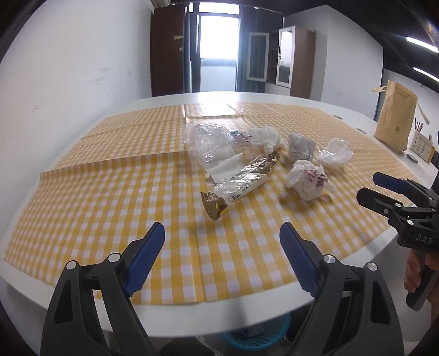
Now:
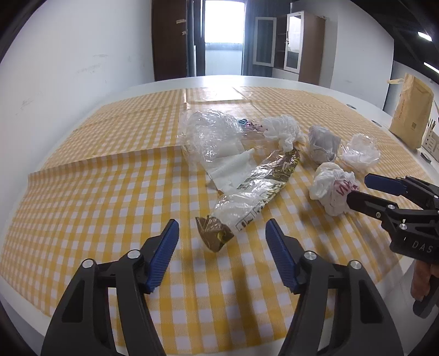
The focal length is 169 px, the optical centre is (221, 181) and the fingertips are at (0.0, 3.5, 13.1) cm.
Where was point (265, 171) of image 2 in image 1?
[251, 168]
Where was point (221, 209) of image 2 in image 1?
[218, 189]
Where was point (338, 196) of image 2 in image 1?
[308, 183]
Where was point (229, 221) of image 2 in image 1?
[223, 195]
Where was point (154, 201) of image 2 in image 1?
[164, 192]
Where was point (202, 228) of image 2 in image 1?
[205, 199]
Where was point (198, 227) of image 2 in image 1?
[202, 200]
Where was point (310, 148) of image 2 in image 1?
[289, 151]
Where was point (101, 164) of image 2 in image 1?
[116, 165]
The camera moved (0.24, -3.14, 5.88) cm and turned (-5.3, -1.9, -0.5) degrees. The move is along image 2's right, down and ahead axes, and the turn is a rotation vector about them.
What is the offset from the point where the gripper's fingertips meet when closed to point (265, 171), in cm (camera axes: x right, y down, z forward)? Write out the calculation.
Match in image 1: (251, 168)
Lens distortion: small
With the camera's turn undone = (251, 168) rotated by (5.3, 1.9, 0.5) degrees = (257, 152)
Disparity in y = 152 - 171 = -19 px
Pixels from centre = 152 - 181 = -29 px
Depth = (focal length * move down - pixels from centre * move ahead) / disparity = (169 * (-3.14) - (-29) * 5.88) / (-19) = (-530.66 - (-170.52)) / (-19) = -360.14 / (-19) = 19.0 cm
Right of the camera = (x - centre x) * depth / focal length = (265 - 221) * 19.0 / 169 = 4.9 cm
Down from the camera = (y - centre y) * depth / focal length = (171 - 181) * 19.0 / 169 = -1.1 cm
Offset = (right, down, depth) - fingertips = (4.9, -1.1, 19.0) - (0.0, 3.5, 13.1) = (4.9, -4.6, 5.9) cm
Between the fingers? no
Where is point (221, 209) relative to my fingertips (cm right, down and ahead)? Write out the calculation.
Match in image 1: (218, 189)
Lens distortion: small
With the camera's turn undone = (218, 189) rotated by (5.3, 1.9, 0.5) degrees = (224, 173)
Disparity in y = 173 - 209 = -36 px
Pixels from centre = 173 - 181 = -8 px
Depth = (focal length * move down - pixels from centre * move ahead) / disparity = (169 * (-3.14) - (-8) * 5.88) / (-36) = (-530.66 - (-47.04)) / (-36) = -483.62 / (-36) = 13.4 cm
Right of the camera = (x - centre x) * depth / focal length = (221 - 221) * 13.4 / 169 = 0.0 cm
Down from the camera = (y - centre y) * depth / focal length = (209 - 181) * 13.4 / 169 = 2.2 cm
Offset = (right, down, depth) - fingertips = (0.0, 2.2, 13.4) - (0.0, 3.5, 13.1) = (0.0, -1.3, 0.3) cm
Between the fingers? maybe
